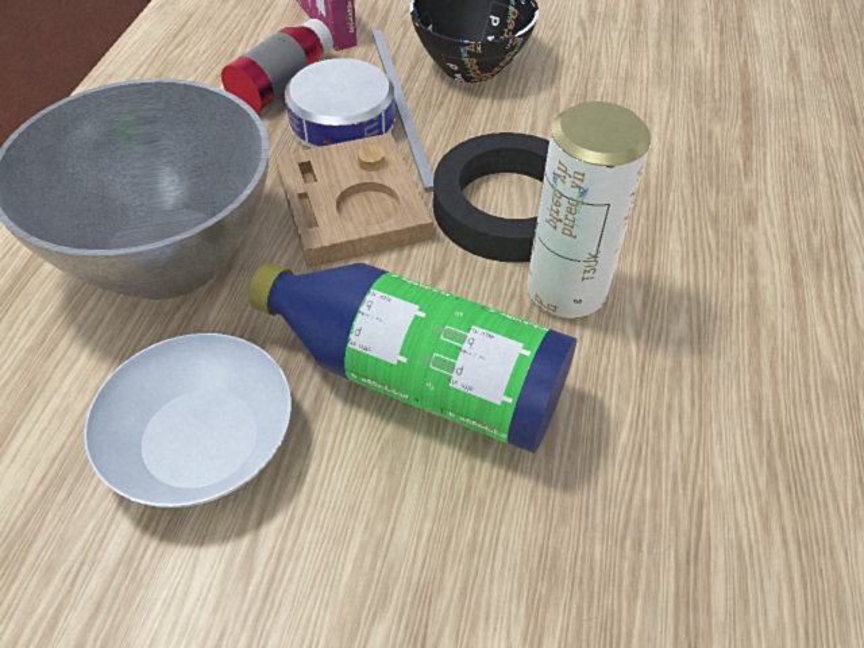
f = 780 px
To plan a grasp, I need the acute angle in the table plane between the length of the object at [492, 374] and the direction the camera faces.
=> 66°.
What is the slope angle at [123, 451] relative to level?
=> 41°.
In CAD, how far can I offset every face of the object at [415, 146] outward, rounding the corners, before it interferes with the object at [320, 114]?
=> 4 mm.
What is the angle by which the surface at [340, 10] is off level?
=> 90°.
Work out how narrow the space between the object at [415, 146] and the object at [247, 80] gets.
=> 42 mm.
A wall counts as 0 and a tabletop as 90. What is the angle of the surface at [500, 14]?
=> 27°.
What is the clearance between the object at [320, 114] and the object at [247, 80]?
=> 11 mm.
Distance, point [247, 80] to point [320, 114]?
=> 75 mm.
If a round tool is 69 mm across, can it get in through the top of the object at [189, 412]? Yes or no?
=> Yes.
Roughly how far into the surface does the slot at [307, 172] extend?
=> 11 mm.
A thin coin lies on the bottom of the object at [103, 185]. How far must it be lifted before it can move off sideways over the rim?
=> 79 mm.
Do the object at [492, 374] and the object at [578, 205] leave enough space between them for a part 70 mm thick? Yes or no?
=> No.
